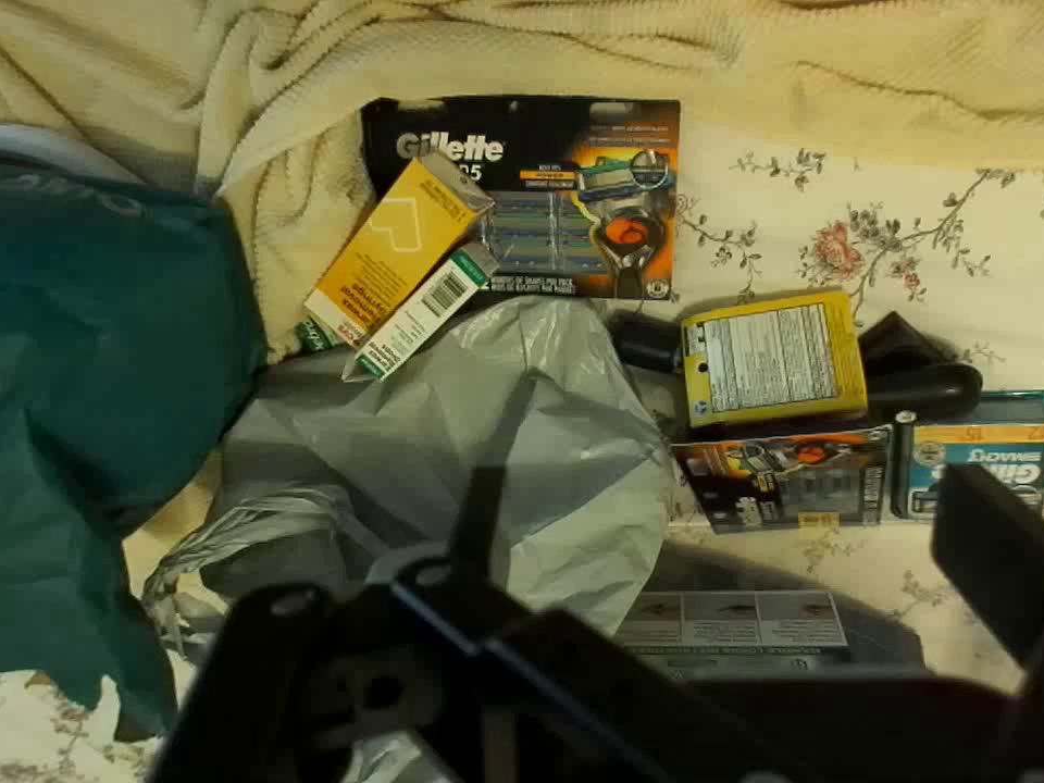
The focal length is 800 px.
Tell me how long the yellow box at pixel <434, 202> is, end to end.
0.134 meters
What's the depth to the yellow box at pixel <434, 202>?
0.475 meters
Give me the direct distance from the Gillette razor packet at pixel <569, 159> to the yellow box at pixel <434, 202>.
0.090 meters
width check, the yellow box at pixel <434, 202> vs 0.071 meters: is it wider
no
